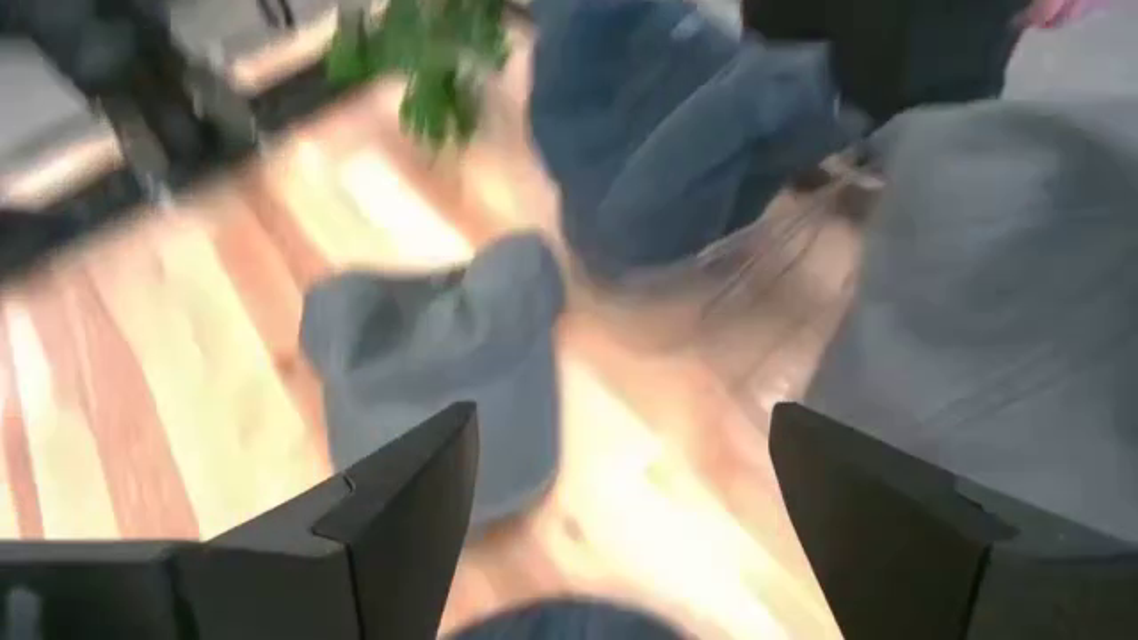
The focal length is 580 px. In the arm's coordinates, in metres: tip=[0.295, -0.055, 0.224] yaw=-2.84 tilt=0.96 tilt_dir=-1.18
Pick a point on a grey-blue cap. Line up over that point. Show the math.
Grey-blue cap: pixel (436, 363)
Spot straight below the gripper: (654, 611)
Offset right in the picture: about -0.119 m
Offset up in the picture: about 0.128 m
Picture right, in the arm's axes = (cos(yaw), sin(yaw)) = (cos(-2.84), sin(-2.84)) = (-0.955, -0.297)
Picture up, in the arm's axes = (-sin(yaw), cos(yaw)) = (0.297, -0.955)
Move = offset right * picture right + offset up * picture up = -0.119 * (-0.955, -0.297) + 0.128 * (0.297, -0.955) = (0.152, -0.087) m
New position = tip + move = (0.295, -0.055) + (0.152, -0.087) = (0.447, -0.142) m
Distance to move = sqrt(0.152^2 + (-0.087)^2) = 0.175 m
Already lined up (within 0.02 m)? 0.175 >= 0.02, so no
